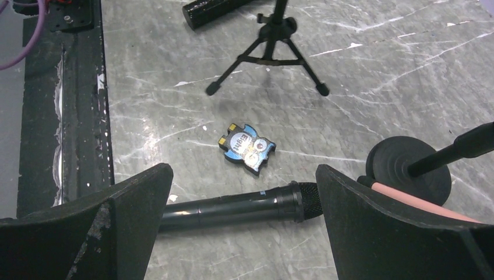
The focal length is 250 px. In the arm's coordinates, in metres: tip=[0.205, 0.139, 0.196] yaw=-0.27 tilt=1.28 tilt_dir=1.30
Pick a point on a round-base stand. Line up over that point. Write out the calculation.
Round-base stand: pixel (398, 151)
Spot straight below the gripper: (244, 208)
Gap right in the image ≈ 0.212 m
Gap up in the image ≈ 0.081 m
Image right, in the arm's axes = (cos(yaw), sin(yaw)) = (cos(-0.27), sin(-0.27)) = (0.964, -0.267)
Image up, in the arm's axes = (-sin(yaw), cos(yaw)) = (0.267, 0.964)
Move = gap right · image right + gap up · image up = 0.212 · (0.964, -0.267) + 0.081 · (0.267, 0.964) = (0.226, 0.021) m
Target = tip + move = (0.205, 0.139) + (0.226, 0.021) = (0.431, 0.160) m
Length of the move = √(0.226² + 0.021²) = 0.227 m
Lined up before moving (within 0.02 m)? 0.227 ≥ 0.02, so no
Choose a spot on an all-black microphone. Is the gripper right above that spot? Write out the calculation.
All-black microphone: pixel (289, 202)
Spot straight below the gripper: (244, 208)
Gap right in the image ≈ 0.052 m
Gap up in the image ≈ 0.007 m
Image right, in the arm's axes = (cos(yaw), sin(yaw)) = (cos(-0.27), sin(-0.27)) = (0.964, -0.267)
Image up, in the arm's axes = (-sin(yaw), cos(yaw)) = (0.267, 0.964)
Move = gap right · image right + gap up · image up = 0.052 · (0.964, -0.267) + 0.007 · (0.267, 0.964) = (0.052, -0.007) m
Target = tip + move = (0.205, 0.139) + (0.052, -0.007) = (0.257, 0.132) m
Length of the move = √(0.052² + (-0.007)²) = 0.052 m
Lined up (within 0.02 m)? 0.052 ≥ 0.02, so no
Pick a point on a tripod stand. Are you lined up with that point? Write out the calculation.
Tripod stand: pixel (278, 28)
Spot straight below the gripper: (244, 208)
Gap right in the image ≈ 0.040 m
Gap up in the image ≈ 0.209 m
Image right, in the arm's axes = (cos(yaw), sin(yaw)) = (cos(-0.27), sin(-0.27)) = (0.964, -0.267)
Image up, in the arm's axes = (-sin(yaw), cos(yaw)) = (0.267, 0.964)
Move = gap right · image right + gap up · image up = 0.040 · (0.964, -0.267) + 0.209 · (0.267, 0.964) = (0.094, 0.191) m
Target = tip + move = (0.205, 0.139) + (0.094, 0.191) = (0.299, 0.330) m
Length of the move = √(0.094² + 0.191²) = 0.213 m
Lined up (within 0.02 m)? 0.213 ≥ 0.02, so no
